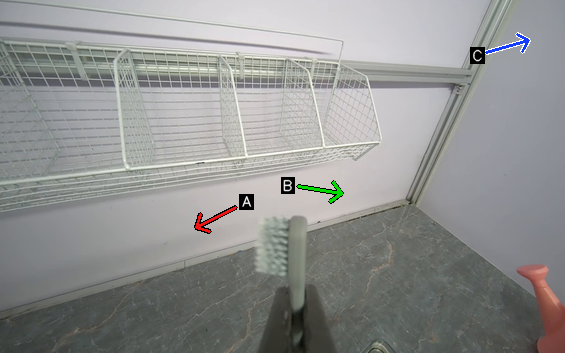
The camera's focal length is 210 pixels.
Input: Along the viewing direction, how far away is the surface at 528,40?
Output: In this image, the depth of the surface at 528,40 is roughly 46.9 cm.
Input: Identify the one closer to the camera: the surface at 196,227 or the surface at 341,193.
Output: The nearer to the camera, of the surface at 196,227 and the surface at 341,193, is the surface at 196,227.
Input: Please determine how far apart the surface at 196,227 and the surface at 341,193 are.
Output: The vector from the surface at 196,227 to the surface at 341,193 has a length of 39.1 cm.
